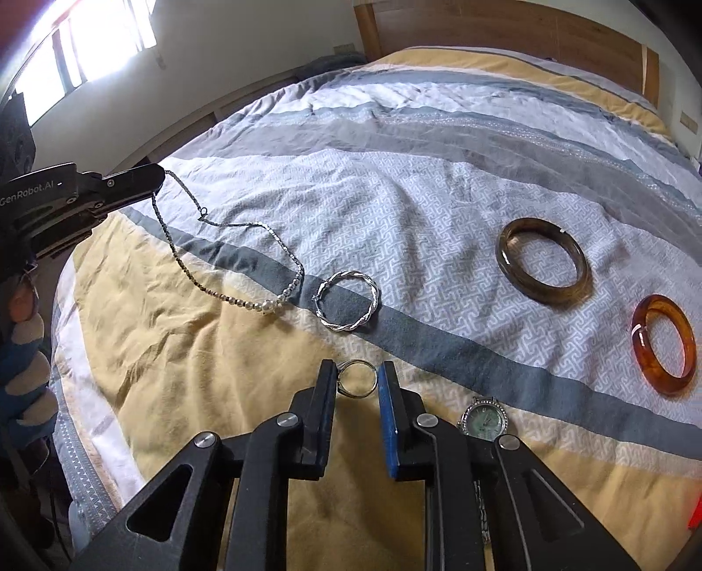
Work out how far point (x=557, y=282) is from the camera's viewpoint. 14.5 cm
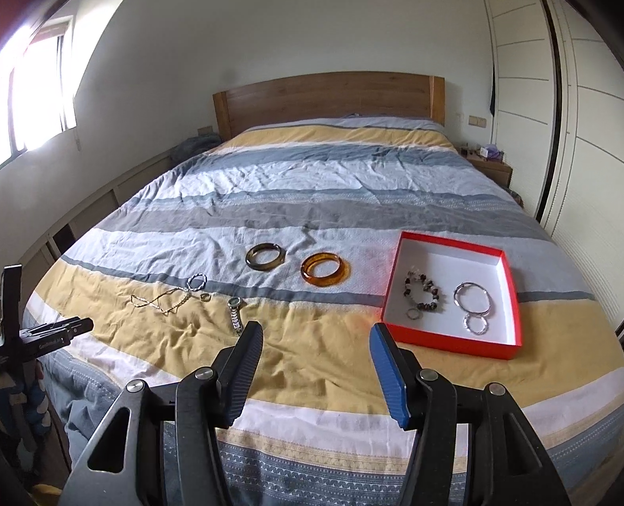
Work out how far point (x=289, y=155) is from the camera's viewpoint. 113.5 cm
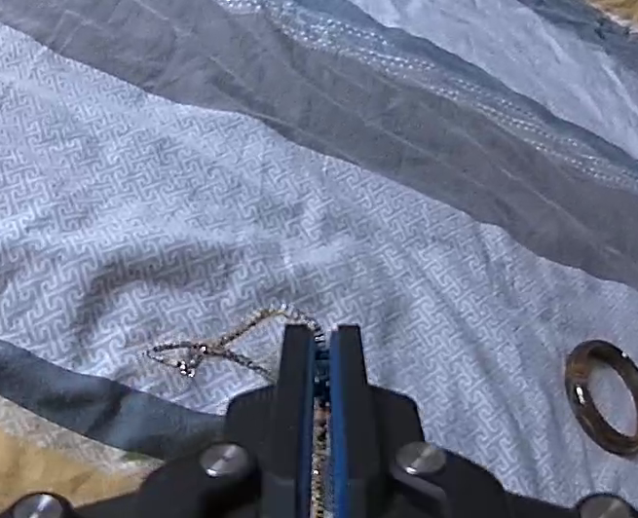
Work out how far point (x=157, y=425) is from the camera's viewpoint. 20.8 cm
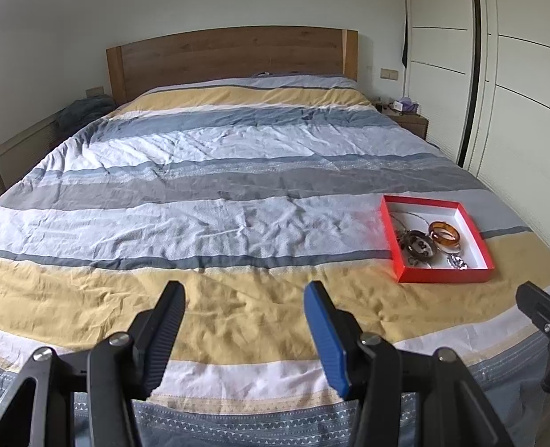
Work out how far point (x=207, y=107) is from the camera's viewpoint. 135.5 cm
